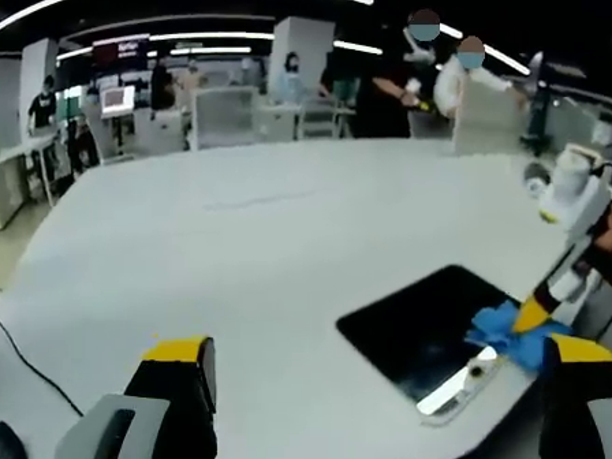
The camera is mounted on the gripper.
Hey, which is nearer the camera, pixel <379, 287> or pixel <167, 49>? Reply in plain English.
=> I'd say pixel <379, 287>.
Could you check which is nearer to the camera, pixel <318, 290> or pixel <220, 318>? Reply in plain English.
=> I'd say pixel <220, 318>.
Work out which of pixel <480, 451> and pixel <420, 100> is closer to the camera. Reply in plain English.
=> Going with pixel <480, 451>.
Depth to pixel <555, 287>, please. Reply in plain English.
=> Estimated at 197 millimetres.
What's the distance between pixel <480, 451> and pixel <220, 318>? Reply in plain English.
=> About 294 millimetres, straight-line.
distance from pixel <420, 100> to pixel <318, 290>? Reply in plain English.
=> Somewhere around 1523 millimetres.
